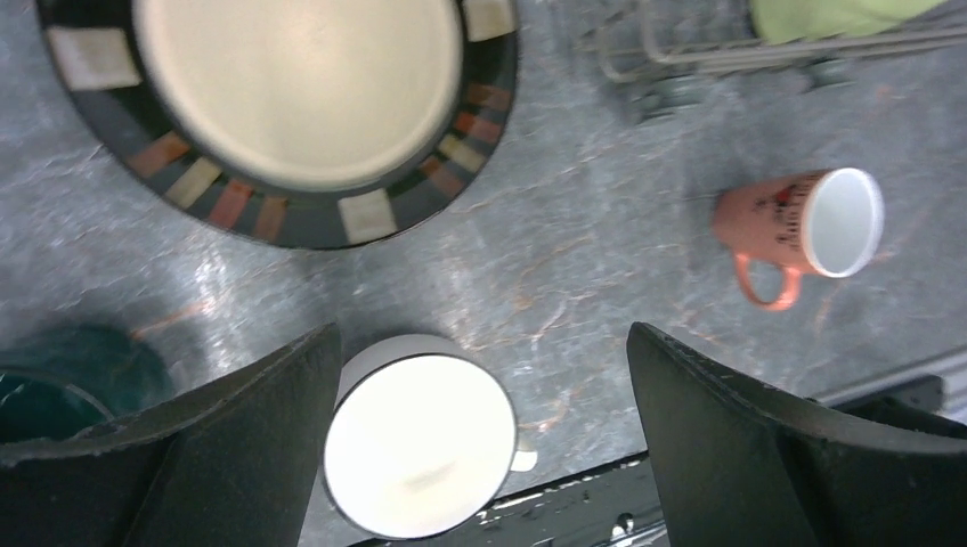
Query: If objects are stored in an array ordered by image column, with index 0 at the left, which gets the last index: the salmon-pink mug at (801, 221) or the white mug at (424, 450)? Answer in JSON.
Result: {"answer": "the salmon-pink mug"}
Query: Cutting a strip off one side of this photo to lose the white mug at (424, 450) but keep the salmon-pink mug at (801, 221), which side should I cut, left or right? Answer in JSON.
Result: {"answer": "left"}
